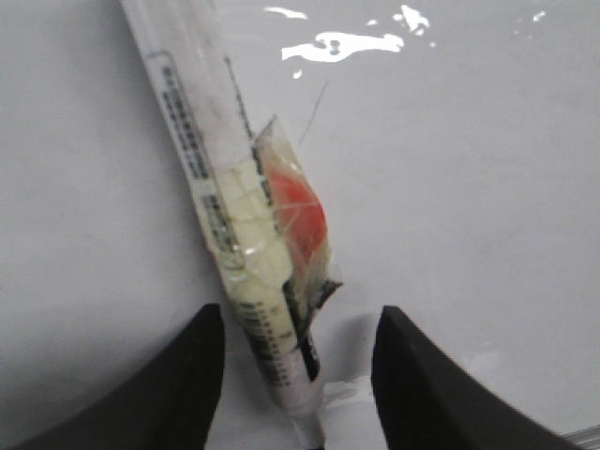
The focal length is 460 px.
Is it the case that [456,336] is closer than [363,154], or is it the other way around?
[363,154]

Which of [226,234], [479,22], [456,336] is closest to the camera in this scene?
[226,234]

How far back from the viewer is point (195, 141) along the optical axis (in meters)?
0.085

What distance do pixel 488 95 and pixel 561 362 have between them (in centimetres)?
9.5

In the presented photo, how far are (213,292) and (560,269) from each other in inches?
4.12

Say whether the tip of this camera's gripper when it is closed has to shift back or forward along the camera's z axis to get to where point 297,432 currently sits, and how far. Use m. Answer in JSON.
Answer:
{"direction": "forward", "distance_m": 0.024}

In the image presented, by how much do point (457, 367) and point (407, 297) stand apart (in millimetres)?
50

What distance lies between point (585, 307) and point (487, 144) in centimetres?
6.8

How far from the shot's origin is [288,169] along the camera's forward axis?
114mm

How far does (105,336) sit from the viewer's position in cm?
12.2

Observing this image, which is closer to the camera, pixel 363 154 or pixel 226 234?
pixel 226 234

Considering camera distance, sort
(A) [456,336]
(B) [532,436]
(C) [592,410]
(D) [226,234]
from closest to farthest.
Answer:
(B) [532,436] < (D) [226,234] < (A) [456,336] < (C) [592,410]

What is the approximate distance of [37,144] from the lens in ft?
0.345

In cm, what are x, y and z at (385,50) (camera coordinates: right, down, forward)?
(2.1, -3.8, 11.3)

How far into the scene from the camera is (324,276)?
0.117m

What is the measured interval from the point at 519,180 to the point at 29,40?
0.126 meters

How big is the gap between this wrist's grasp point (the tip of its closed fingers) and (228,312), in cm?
2.2

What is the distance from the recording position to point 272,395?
0.112 meters

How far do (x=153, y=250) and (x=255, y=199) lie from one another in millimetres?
40

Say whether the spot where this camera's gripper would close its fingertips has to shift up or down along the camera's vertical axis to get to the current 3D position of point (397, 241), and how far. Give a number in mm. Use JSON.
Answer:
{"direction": "up", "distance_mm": 23}

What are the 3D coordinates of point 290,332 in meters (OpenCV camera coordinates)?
(-0.002, 0.028, 0.104)

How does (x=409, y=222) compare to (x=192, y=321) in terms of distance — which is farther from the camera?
(x=409, y=222)

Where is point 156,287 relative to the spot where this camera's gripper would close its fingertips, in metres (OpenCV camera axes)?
(-0.037, -0.012, 0.004)

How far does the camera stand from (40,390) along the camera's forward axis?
12.4cm

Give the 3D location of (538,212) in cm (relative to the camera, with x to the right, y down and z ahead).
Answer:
(6.9, 0.2, 13.5)

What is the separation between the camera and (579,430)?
0.167 meters

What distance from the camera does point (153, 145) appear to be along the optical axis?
10.9 cm
